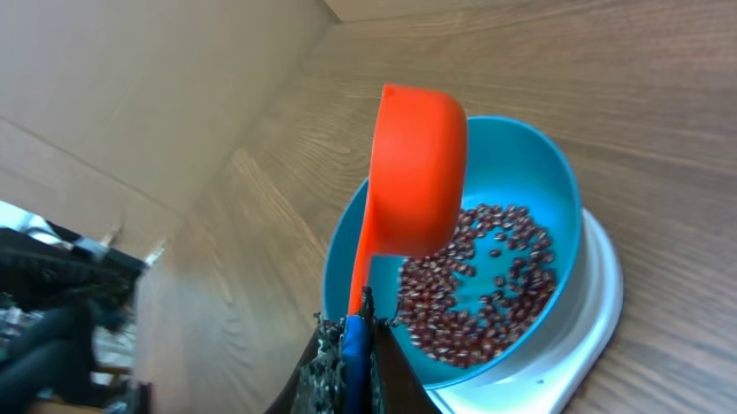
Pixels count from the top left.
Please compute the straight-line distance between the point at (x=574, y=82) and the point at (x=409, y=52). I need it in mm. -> About 298 mm.
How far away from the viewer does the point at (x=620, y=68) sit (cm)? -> I'd say 30.8 cm.
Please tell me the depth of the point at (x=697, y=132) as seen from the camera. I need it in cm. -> It's roughly 24.4 cm from the lens.
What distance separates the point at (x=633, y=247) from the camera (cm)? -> Its depth is about 23.5 cm.
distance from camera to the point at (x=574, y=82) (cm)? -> Close to 33.3 cm.
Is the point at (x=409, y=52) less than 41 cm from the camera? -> no
